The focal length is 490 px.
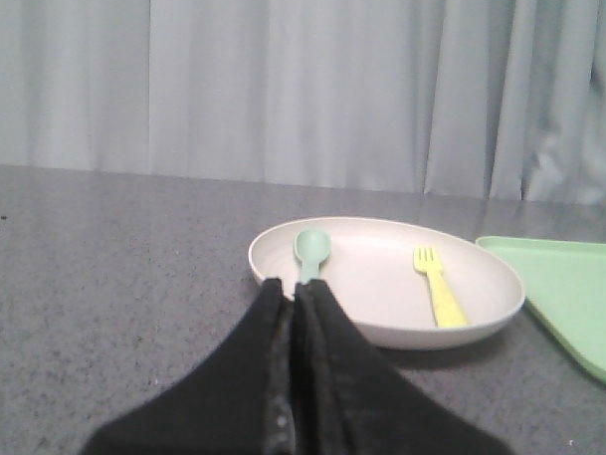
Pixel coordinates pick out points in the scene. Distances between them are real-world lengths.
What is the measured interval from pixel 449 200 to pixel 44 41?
648 millimetres

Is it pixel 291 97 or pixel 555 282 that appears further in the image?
pixel 291 97

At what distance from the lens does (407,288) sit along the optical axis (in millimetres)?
427

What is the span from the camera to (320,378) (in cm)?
8.2

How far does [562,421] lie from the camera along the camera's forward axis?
28.4 cm

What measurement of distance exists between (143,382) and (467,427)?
10.11 inches

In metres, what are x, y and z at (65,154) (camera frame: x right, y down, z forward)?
(-0.369, -0.113, 0.756)

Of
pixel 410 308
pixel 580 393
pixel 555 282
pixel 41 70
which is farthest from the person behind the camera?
pixel 41 70

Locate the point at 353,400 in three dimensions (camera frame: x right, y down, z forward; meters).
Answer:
(0.007, 0.025, 0.071)

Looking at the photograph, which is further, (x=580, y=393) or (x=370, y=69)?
(x=370, y=69)

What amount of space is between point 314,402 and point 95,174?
2.466 feet

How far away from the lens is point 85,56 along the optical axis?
70.9cm

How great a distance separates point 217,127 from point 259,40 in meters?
0.145

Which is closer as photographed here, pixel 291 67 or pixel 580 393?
pixel 580 393

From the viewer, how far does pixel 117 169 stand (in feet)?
2.510

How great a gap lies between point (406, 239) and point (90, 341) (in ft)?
1.015

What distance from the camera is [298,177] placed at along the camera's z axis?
2.551ft

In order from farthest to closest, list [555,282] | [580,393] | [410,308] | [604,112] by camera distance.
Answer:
1. [604,112]
2. [555,282]
3. [410,308]
4. [580,393]

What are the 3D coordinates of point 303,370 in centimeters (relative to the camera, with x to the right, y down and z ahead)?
(0.0, 3.0, 10.4)

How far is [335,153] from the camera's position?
76.6 cm

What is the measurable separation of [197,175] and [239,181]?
0.219 feet

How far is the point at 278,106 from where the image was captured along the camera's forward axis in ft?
2.434

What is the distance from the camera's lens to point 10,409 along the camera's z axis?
259 mm
